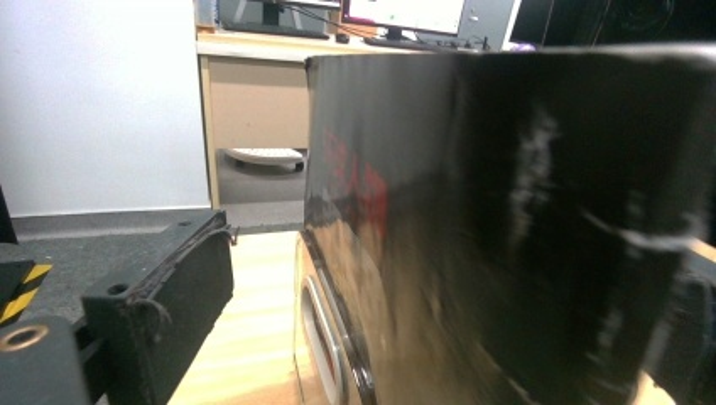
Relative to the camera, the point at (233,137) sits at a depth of 57.9 in.
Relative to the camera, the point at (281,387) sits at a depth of 11.6 in.
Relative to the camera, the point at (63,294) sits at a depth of 44.8 in.
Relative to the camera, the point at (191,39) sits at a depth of 49.1 in.
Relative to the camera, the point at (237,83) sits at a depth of 53.9 in.
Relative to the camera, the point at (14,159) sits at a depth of 49.6 in.
